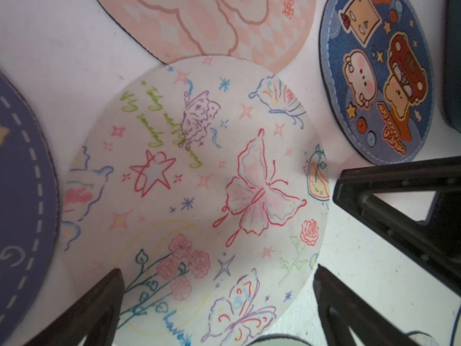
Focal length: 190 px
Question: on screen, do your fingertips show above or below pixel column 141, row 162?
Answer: Below.

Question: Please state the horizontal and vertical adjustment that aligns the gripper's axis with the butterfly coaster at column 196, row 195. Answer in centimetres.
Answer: Left 1 cm, up 2 cm.

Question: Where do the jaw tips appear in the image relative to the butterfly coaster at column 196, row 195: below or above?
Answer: Below.

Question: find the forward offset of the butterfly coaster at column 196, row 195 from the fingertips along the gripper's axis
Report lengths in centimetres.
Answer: About 4 cm.

